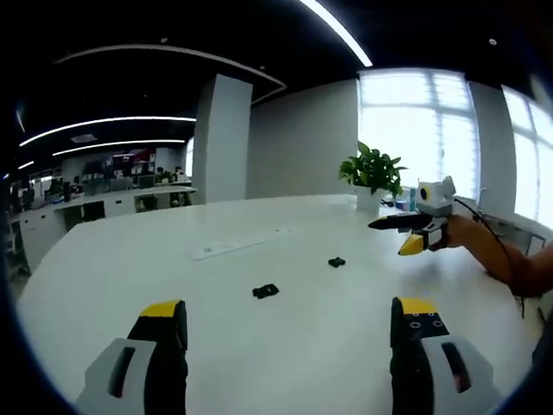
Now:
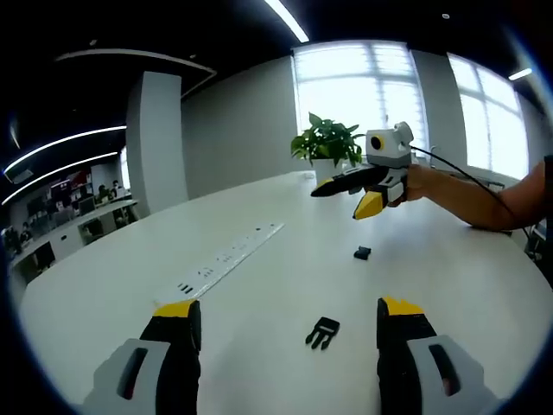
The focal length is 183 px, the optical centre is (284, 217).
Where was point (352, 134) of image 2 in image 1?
[394, 166]
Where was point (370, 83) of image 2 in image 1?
[429, 115]
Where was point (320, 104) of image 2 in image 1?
[380, 132]
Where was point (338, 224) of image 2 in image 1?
[340, 241]
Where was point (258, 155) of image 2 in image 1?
[317, 171]
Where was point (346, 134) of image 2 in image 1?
[390, 165]
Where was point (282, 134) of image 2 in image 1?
[341, 154]
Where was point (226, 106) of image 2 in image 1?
[294, 120]
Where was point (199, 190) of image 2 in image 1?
[258, 192]
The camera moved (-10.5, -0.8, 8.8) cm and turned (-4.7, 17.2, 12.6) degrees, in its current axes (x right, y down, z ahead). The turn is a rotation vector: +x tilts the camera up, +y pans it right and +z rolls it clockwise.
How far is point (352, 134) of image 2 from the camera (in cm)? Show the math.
Match in image 1: (394, 166)
Lens distortion: too large to triangulate
Depth by eye ≈ 81.1 cm
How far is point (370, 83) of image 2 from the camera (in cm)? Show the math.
Match in image 1: (429, 115)
Lens distortion: too large to triangulate
Depth by eye ≈ 166.7 cm
